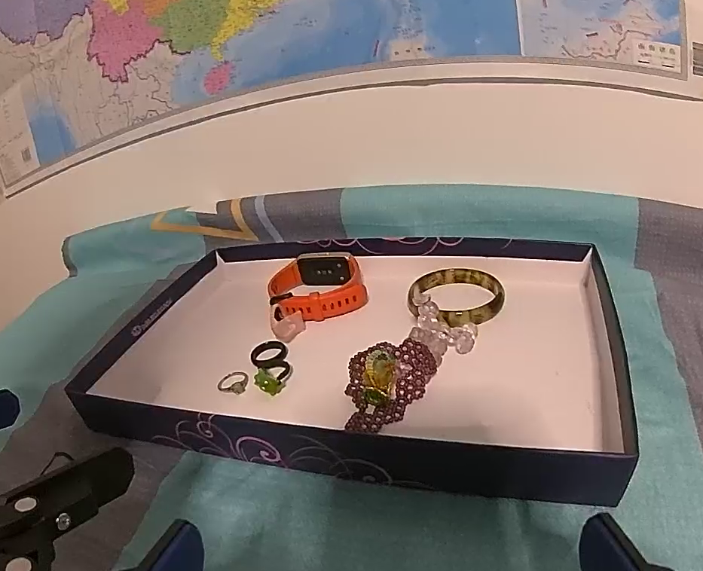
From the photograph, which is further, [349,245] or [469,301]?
[349,245]

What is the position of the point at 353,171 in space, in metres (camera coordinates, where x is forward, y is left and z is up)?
(0.421, -0.001, 0.107)

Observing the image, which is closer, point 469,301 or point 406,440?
point 406,440

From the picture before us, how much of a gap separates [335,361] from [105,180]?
1.498ft

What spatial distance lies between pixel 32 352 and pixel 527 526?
0.445m

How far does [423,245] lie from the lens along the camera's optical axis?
0.325 metres

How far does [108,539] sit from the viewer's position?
17.3cm

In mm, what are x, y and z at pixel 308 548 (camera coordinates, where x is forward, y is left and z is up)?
(157, 18, -100)

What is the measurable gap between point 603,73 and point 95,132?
0.550 meters

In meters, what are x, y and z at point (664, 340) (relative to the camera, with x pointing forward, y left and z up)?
(0.225, -0.183, -0.023)

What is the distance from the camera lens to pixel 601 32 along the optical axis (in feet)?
0.937

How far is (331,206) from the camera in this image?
423 mm

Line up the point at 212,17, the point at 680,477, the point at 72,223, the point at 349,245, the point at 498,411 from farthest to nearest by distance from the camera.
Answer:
the point at 72,223 > the point at 212,17 > the point at 349,245 > the point at 498,411 > the point at 680,477

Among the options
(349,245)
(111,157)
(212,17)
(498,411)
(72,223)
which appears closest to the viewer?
(498,411)

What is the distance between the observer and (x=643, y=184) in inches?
12.74

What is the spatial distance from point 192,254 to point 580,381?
423 millimetres

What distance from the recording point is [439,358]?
0.790 feet

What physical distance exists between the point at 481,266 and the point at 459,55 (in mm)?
181

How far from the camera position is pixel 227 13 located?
15.06 inches

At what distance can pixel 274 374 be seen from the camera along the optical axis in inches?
10.28

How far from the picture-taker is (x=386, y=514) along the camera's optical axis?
16.5 centimetres

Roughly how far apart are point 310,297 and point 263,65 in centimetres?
25.1

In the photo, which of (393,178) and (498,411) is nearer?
(498,411)
